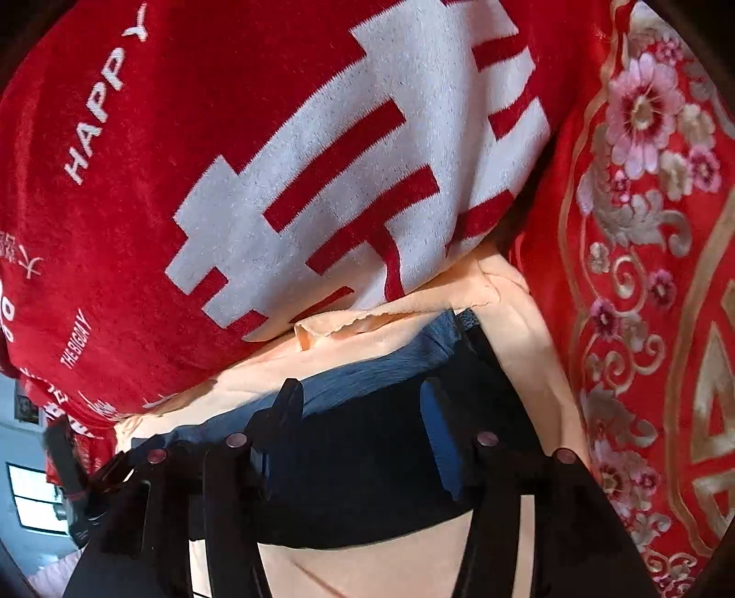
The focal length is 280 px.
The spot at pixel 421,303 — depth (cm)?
23.8
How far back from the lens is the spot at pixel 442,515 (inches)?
6.9
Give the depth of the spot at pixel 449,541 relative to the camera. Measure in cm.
16.3
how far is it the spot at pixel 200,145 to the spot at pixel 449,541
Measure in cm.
32.5
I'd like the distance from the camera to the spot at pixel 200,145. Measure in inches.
4.8
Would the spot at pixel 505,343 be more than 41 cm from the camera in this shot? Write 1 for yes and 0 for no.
0
